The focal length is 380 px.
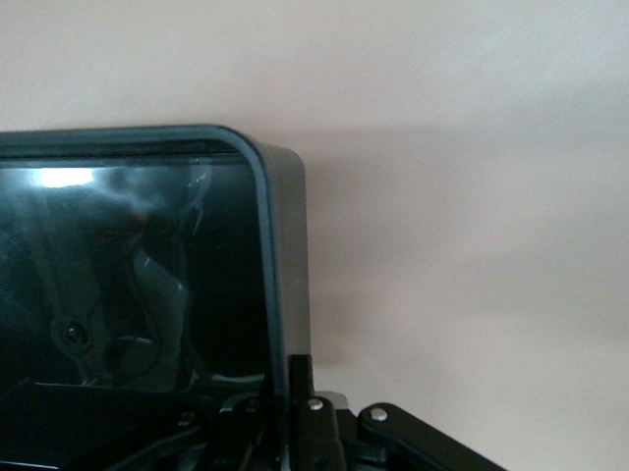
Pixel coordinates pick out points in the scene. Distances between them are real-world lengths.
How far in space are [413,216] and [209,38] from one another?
0.15 metres

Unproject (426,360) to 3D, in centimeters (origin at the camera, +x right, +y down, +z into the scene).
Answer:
(7.2, 8.2, 25.0)

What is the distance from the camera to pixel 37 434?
0.692ft

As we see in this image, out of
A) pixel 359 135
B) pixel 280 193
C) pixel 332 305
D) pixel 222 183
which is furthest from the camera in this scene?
pixel 332 305

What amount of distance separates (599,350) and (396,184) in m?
0.16

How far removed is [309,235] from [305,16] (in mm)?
123

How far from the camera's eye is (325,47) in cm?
20.8

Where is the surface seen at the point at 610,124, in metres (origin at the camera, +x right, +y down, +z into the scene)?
(0.152, -0.058, 0.195)

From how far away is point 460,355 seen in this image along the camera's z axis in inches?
9.64

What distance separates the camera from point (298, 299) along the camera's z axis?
15.0cm

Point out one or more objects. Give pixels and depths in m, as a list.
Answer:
- box (280, 246): 0.117 m

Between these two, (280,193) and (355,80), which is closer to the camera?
(280,193)

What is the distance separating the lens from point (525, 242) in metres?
0.22

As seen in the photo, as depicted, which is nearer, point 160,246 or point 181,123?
point 160,246

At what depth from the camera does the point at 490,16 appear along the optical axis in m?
0.19

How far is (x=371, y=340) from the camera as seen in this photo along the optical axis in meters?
0.25

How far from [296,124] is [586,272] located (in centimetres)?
18.8

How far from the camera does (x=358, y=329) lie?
25.2 cm
